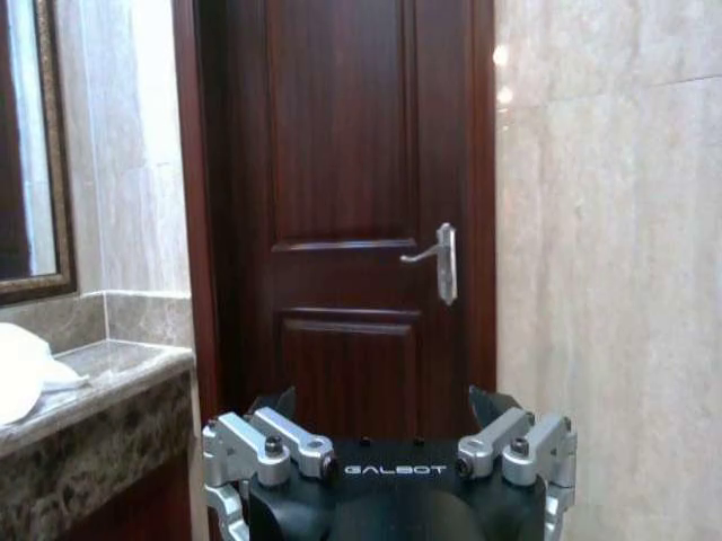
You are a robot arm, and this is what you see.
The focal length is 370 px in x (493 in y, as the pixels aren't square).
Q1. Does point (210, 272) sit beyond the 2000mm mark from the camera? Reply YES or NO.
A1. NO

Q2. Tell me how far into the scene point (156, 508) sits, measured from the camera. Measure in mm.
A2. about 1054mm

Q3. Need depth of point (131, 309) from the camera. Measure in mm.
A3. about 1160mm

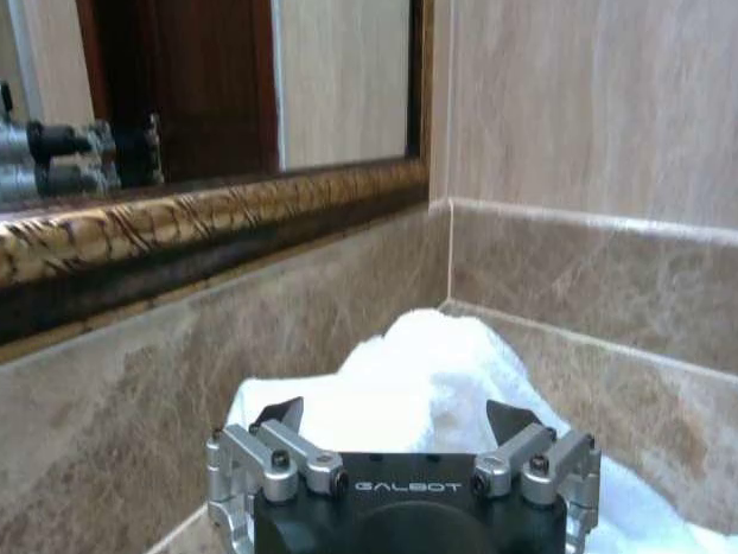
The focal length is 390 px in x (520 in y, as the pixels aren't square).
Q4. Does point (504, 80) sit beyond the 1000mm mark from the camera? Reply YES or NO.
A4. NO

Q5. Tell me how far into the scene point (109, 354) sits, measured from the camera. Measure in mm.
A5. about 226mm

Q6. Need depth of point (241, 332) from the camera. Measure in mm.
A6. about 299mm

